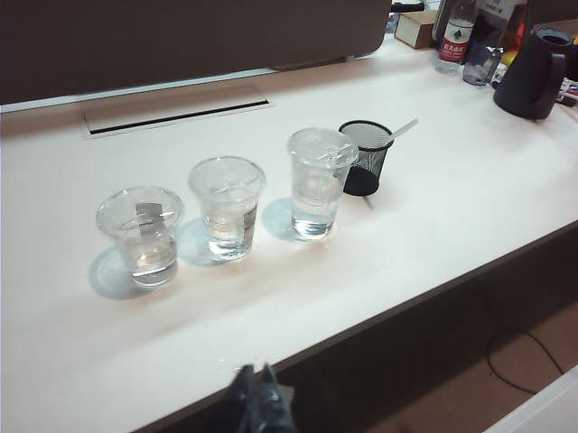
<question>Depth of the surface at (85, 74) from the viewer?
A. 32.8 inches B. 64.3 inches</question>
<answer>A</answer>
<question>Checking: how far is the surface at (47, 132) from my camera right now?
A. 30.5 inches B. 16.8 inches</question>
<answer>A</answer>
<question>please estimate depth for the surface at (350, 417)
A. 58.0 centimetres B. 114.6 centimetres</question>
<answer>B</answer>
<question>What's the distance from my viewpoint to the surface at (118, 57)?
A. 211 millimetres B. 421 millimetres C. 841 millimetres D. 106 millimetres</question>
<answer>C</answer>
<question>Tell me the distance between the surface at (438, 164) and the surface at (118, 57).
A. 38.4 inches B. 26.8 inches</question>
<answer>B</answer>
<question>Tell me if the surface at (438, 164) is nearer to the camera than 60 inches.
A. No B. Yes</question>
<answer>B</answer>
